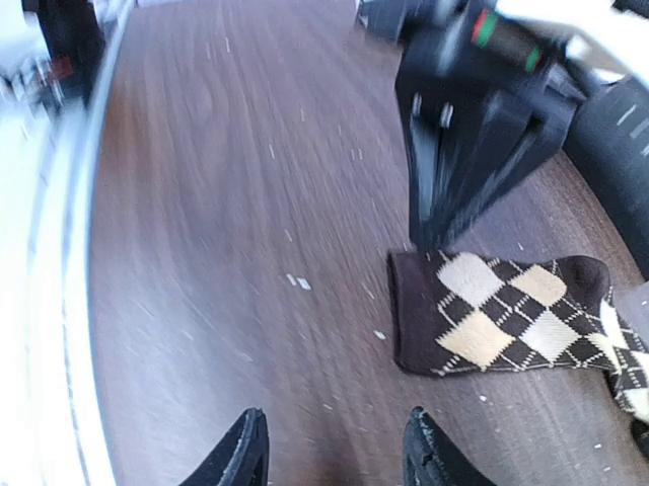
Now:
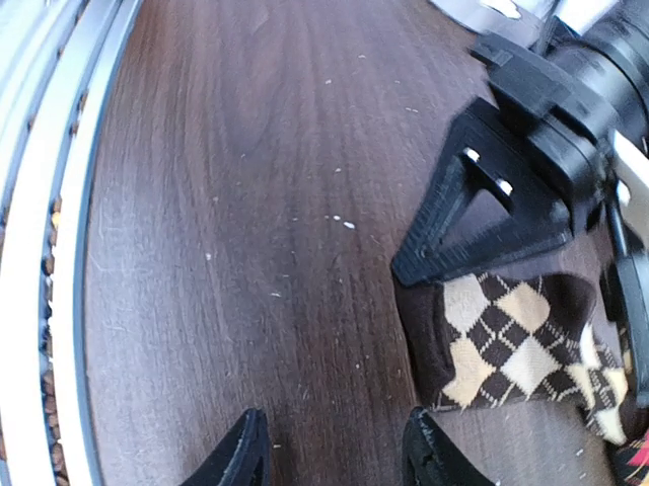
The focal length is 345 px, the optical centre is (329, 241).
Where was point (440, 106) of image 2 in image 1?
[386, 140]
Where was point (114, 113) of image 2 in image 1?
[95, 228]
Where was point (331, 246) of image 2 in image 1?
[289, 307]
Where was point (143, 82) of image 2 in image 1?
[114, 194]
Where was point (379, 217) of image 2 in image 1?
[332, 269]
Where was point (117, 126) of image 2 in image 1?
[99, 238]
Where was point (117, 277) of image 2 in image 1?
[120, 364]
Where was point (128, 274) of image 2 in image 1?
[128, 360]
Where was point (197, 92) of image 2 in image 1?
[158, 194]
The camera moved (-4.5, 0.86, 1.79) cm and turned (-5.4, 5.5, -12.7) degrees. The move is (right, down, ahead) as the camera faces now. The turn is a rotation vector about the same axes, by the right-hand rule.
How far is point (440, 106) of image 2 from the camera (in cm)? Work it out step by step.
Same point in image 1: (386, 140)
Lens distortion: too large to triangulate
Depth ≈ 23.8 cm
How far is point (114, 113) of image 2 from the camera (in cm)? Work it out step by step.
Same point in image 1: (95, 228)
Lens distortion: too large to triangulate
Depth ≈ 15.1 cm
